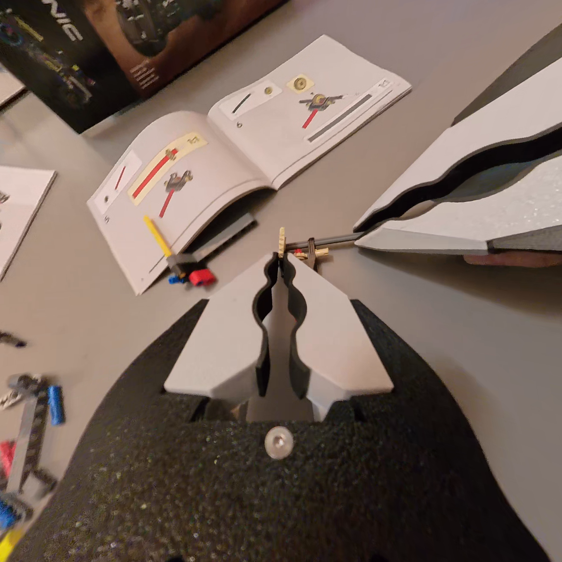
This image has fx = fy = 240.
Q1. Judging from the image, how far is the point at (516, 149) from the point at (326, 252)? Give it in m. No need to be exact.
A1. My estimate is 0.09m.

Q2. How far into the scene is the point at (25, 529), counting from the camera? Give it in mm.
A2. It's roughly 133mm from the lens.

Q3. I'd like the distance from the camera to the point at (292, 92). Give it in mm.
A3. About 203mm.

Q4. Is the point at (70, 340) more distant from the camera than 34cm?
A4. nope

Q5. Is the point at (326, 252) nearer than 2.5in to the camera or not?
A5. nope

